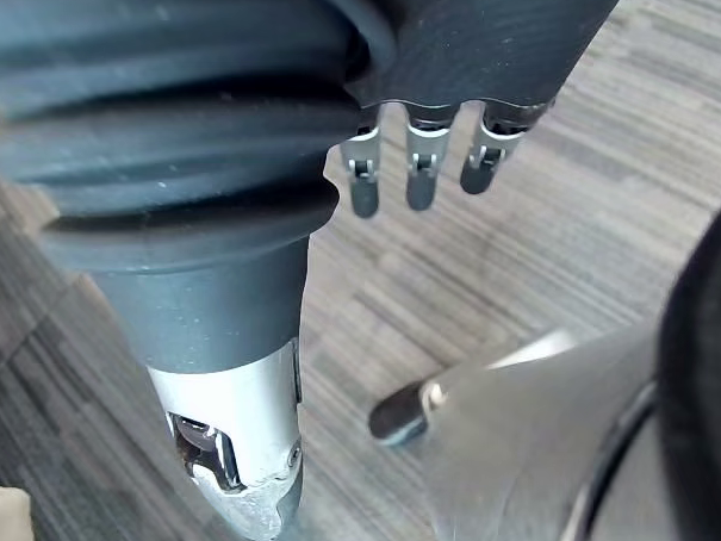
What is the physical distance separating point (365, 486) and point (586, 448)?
44.6 centimetres

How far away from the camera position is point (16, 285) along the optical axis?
30.89 inches

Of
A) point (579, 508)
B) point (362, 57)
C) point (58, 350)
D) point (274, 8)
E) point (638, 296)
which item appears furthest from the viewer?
point (58, 350)

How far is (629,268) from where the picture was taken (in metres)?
0.498

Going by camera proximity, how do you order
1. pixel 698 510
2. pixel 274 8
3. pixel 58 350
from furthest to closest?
1. pixel 58 350
2. pixel 698 510
3. pixel 274 8

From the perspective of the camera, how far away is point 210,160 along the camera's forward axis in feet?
0.149

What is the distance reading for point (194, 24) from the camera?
0.125 feet

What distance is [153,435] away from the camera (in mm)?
590

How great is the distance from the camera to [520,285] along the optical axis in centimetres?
52.7

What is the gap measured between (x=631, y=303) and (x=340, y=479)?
1.537 feet

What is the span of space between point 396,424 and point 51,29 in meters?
0.538

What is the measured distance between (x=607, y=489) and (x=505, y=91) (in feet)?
0.415

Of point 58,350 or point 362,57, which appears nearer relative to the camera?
point 362,57

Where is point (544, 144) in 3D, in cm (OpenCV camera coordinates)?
(29.1, -20.0, 58.3)

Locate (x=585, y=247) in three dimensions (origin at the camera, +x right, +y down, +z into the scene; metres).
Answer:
(0.321, -0.033, 0.521)

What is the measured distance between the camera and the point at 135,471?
0.578m

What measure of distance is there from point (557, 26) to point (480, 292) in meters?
0.492

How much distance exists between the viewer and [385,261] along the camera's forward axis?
0.590 meters

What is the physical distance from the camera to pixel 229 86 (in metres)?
0.045

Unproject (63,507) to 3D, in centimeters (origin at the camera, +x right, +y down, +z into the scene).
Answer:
(-51.5, 41.1, 59.5)

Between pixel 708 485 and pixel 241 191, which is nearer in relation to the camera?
pixel 241 191

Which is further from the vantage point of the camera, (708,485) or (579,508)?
(579,508)

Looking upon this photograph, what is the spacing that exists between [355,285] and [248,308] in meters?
0.530
